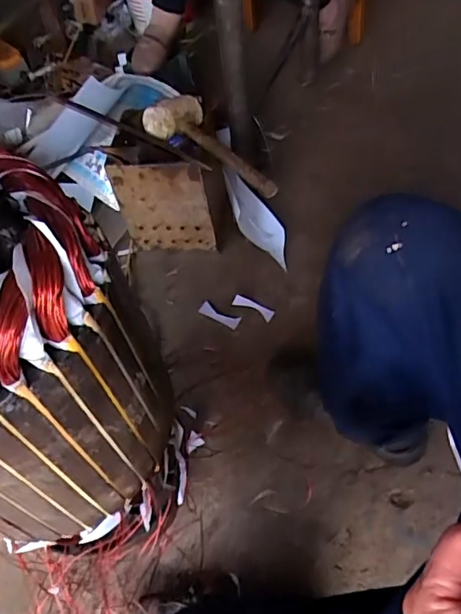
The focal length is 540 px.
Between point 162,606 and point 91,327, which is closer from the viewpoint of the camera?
point 91,327

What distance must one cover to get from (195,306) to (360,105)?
2.198ft

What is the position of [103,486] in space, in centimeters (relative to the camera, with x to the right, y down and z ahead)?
(-10.7, 15.1, 45.6)

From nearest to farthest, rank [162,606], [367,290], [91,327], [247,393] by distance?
[91,327] → [367,290] → [162,606] → [247,393]

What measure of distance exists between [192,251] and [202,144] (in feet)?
0.78

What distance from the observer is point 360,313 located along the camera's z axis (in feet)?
1.67

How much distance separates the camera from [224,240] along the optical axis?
114.6 cm

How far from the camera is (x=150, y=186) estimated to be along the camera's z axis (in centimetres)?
102.9

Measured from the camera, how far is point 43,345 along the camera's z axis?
1.119ft

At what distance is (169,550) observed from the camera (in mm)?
807

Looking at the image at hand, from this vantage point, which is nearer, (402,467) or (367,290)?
(367,290)

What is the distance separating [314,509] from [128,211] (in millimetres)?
665

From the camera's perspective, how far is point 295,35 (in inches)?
50.07

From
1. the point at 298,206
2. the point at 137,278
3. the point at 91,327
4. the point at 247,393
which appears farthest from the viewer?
the point at 298,206

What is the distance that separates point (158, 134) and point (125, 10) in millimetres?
1063

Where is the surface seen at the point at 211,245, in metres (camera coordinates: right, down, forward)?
(-0.040, -0.132, 1.144)

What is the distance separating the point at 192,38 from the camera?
5.426ft

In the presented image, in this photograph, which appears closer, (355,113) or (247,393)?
(247,393)

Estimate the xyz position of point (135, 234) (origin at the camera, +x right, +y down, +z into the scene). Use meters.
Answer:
(-0.202, -0.156, 1.150)

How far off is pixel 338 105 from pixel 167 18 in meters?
0.50

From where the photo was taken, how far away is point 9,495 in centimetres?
39.5

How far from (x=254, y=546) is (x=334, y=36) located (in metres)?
1.17

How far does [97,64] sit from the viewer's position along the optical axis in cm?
162.4
